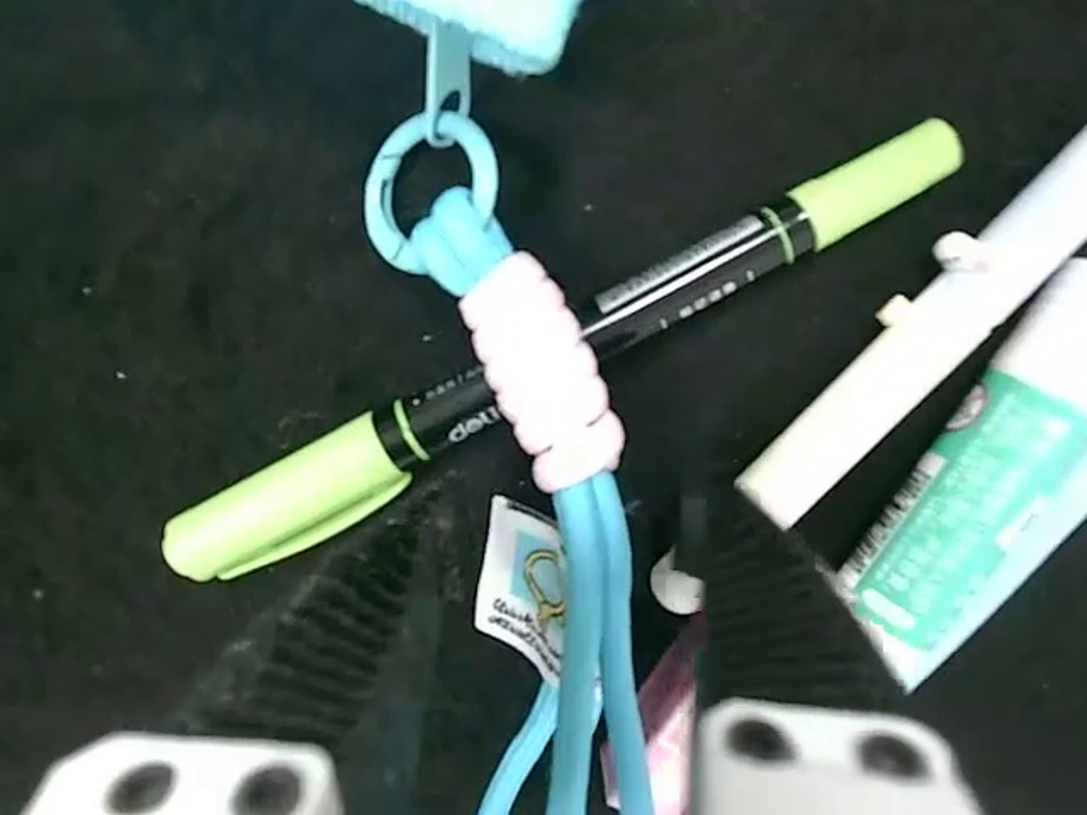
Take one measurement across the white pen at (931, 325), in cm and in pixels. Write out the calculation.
Physical size: about 1.3 cm
Endpoints: (906, 299), (964, 359)
Size in the image = sqrt((964 - 906)^2 + (359 - 299)^2) = 83 px
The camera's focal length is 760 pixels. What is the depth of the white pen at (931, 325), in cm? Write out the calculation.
Distance = focal length * physical size / size in the image = 760 * 1.3 / 83 = 11.9 cm
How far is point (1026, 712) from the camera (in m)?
0.16
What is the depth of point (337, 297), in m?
0.12
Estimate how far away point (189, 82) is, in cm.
11.3
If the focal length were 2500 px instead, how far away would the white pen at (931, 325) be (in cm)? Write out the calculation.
Distance = focal length * physical size / size in the image = 2500 * 1.3 / 83 = 39.2 cm
